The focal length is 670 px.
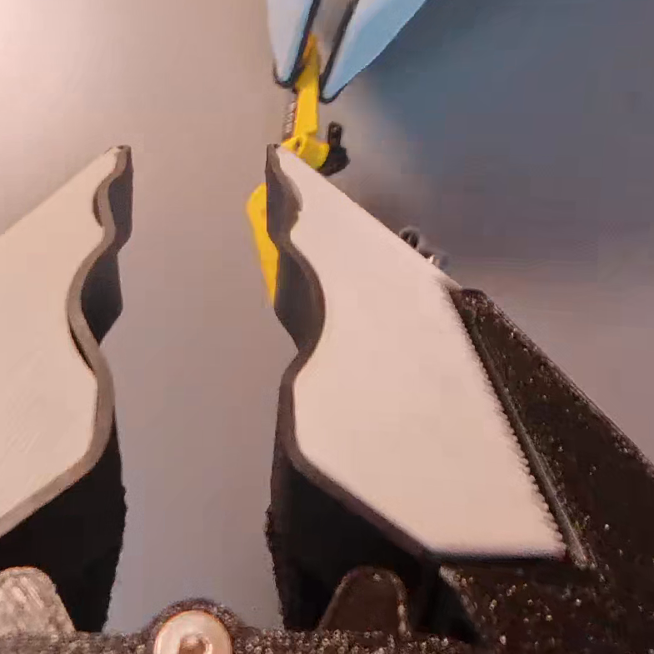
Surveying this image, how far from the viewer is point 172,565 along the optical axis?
0.177m

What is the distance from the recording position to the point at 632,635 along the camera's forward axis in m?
0.067

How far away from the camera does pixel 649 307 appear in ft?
0.730

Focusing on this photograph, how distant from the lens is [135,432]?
184 millimetres

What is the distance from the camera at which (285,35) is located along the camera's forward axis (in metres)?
0.177

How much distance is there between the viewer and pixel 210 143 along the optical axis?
213 mm

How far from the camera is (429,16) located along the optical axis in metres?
0.243

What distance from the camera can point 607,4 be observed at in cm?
25.7

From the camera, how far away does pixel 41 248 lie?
0.316ft
